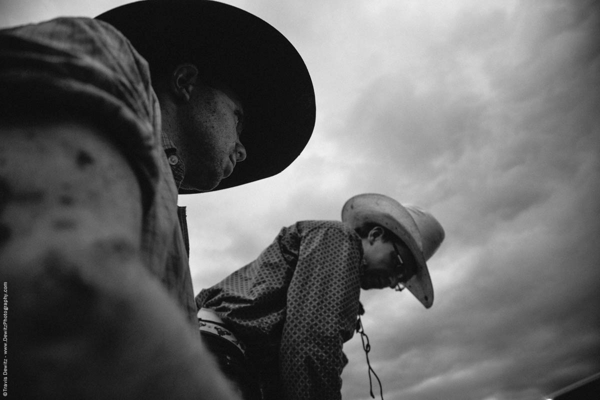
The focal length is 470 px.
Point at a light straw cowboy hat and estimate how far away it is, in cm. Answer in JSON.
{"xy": [402, 228], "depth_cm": 111.2}
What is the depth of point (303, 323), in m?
0.685
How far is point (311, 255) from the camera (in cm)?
77.8
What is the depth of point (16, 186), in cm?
22.2
